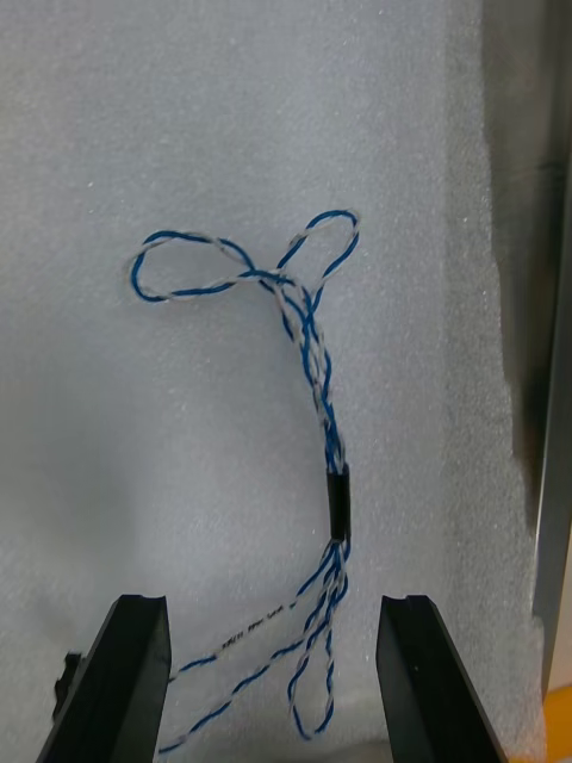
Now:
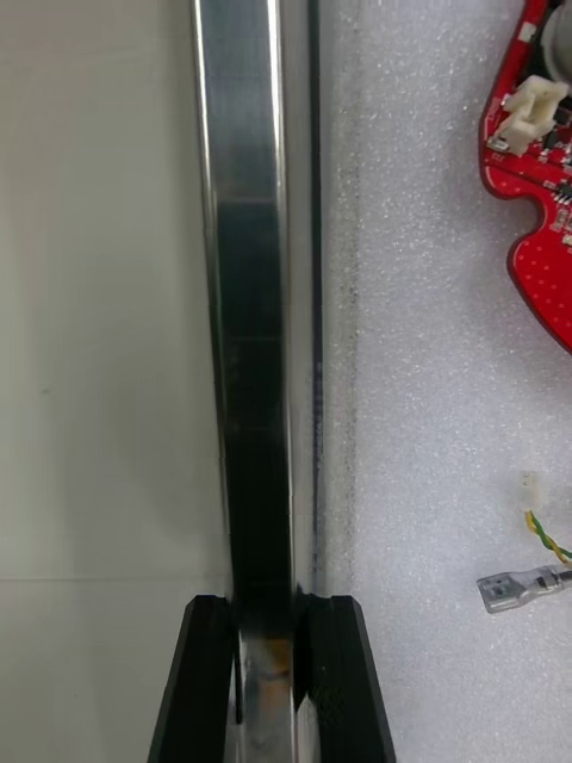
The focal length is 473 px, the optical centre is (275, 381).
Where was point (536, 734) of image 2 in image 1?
out of view
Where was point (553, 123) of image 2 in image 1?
out of view
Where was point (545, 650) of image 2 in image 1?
out of view
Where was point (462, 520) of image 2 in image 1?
out of view
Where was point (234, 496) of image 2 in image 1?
moved
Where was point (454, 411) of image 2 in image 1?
out of view
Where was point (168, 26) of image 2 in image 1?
out of view
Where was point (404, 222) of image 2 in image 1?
out of view
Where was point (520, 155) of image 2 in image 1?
out of view
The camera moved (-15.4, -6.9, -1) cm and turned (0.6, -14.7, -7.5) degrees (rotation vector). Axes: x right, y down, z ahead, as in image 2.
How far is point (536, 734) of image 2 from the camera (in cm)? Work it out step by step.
Same point in image 1: out of view, so can't triangulate
Depth ~ 12.7 cm
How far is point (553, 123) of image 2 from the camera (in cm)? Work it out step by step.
Same point in image 1: out of view, so can't triangulate
Depth ~ 7.2 cm
